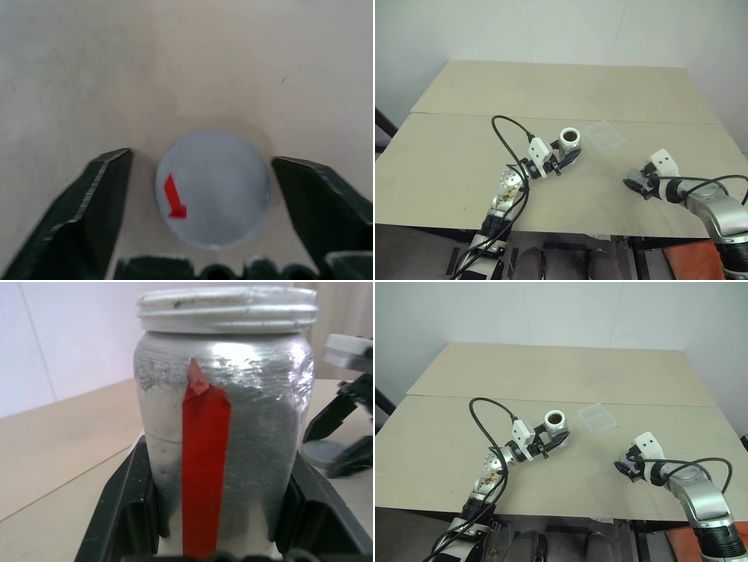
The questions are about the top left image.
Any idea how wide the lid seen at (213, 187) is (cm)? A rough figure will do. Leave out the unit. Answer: 5
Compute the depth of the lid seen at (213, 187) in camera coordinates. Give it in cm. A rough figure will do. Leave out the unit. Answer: 9
